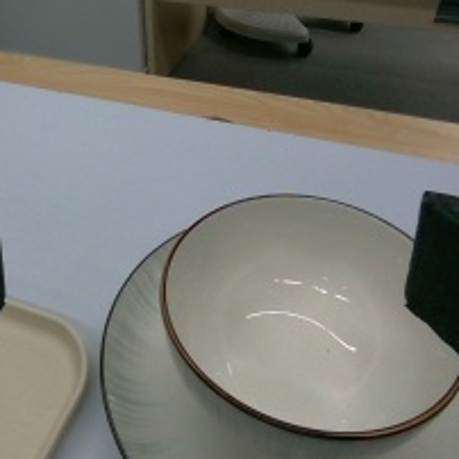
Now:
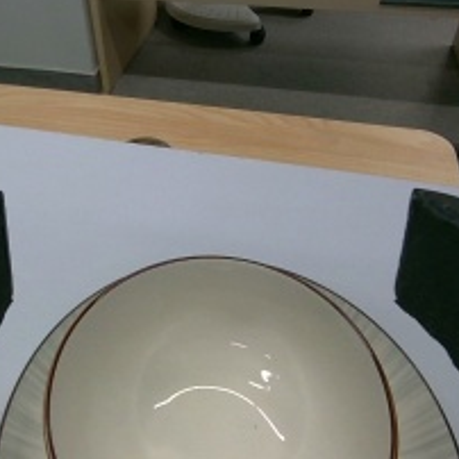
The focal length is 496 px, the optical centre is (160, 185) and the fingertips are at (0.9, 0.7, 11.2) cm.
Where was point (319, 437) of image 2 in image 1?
[388, 359]
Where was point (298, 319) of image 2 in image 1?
[374, 254]
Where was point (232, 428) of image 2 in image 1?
[307, 349]
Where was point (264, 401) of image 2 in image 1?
[337, 328]
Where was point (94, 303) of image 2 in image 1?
[190, 230]
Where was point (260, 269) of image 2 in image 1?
[338, 207]
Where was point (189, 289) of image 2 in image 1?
[275, 224]
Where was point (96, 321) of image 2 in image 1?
[194, 244]
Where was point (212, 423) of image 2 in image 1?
[288, 344]
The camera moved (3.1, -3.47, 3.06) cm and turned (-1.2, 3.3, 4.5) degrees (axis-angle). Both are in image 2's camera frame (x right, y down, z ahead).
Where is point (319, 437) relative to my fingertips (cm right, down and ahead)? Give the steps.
Match in image 1: (388, 359)
Lens distortion: small
Corrected for the turn = (388, 359) rotated by (1.2, -3.3, -4.5) degrees = (365, 327)
Disparity in y = 327 − 437 = -110 px
Pixels from centre = 327 − 185 = 142 px
Depth = (focal length × move down − pixels from centre × move ahead) ÷ disparity = (496 × (-3.47) − 142 × 3.06) ÷ (-110) = (-1721.12 − 434.52) ÷ (-110) = -2155.64 ÷ (-110) = 19.6 cm
Right of the camera = (x − centre x) × depth ÷ focal length = (319 − 160) × 19.6 ÷ 496 = 6.3 cm
Down from the camera = (y − centre y) × depth ÷ focal length = (437 − 185) × 19.6 ÷ 496 = 10.0 cm
Offset = (right, down, depth) − fingertips = (6.3, 10.0, 19.6) − (0.9, 0.7, 11.2) = (5.4, 9.3, 8.4) cm
Is that point where the fingertips would close? no
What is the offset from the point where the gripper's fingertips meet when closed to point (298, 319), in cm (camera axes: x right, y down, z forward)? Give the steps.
Match in image 1: (374, 254)
Lens distortion: small
Corrected for the turn = (374, 254) rotated by (1.2, -3.3, -4.5) degrees = (345, 227)
Disparity in y = 227 − 319 = -92 px
Pixels from centre = 227 − 185 = 42 px
Depth = (focal length × move down − pixels from centre × move ahead) ÷ disparity = (496 × (-3.47) − 42 × 3.06) ÷ (-92) = (-1721.12 − 128.52) ÷ (-92) = -1849.64 ÷ (-92) = 20.1 cm
Right of the camera = (x − centre x) × depth ÷ focal length = (298 − 160) × 20.1 ÷ 496 = 5.6 cm
Down from the camera = (y − centre y) × depth ÷ focal length = (319 − 185) × 20.1 ÷ 496 = 5.4 cm
Offset = (right, down, depth) − fingertips = (5.6, 5.4, 20.1) − (0.9, 0.7, 11.2) = (4.7, 4.7, 8.9) cm
Is that point where the fingertips would close? no
